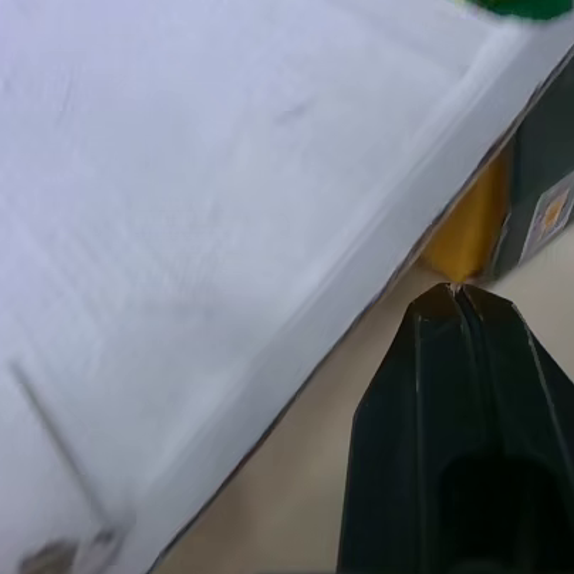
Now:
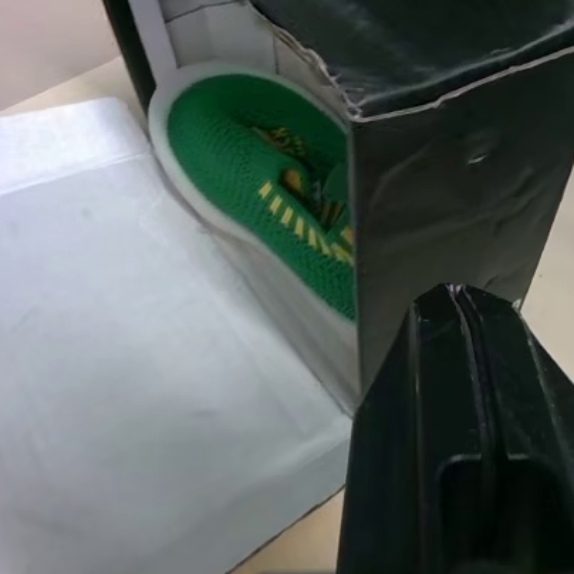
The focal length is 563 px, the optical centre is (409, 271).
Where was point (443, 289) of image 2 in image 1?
on the gripper
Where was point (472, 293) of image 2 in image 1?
on the gripper
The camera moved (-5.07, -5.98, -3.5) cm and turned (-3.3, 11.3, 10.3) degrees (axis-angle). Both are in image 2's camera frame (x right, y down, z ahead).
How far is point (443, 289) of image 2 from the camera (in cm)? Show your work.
Same point in image 1: it moves with the camera, so can't triangulate
Depth by eye ~ 8.9 cm
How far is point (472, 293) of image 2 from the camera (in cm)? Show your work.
Same point in image 1: it moves with the camera, so can't triangulate
Depth by eye ~ 8.8 cm
